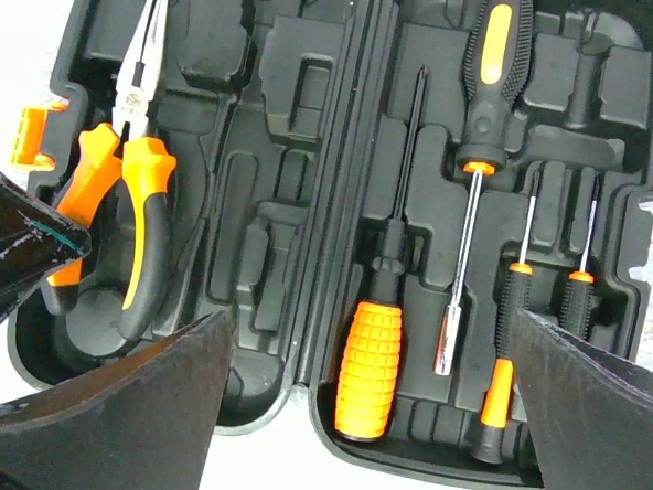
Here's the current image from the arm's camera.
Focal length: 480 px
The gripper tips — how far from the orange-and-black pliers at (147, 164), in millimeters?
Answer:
131 mm.
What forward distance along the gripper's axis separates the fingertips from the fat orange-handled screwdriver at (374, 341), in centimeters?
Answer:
Approximately 3.2 cm.
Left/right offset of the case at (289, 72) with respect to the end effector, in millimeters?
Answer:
Roughly 41 mm left for the case at (289, 72).
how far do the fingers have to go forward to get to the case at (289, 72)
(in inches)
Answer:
Estimated 5.7 in.
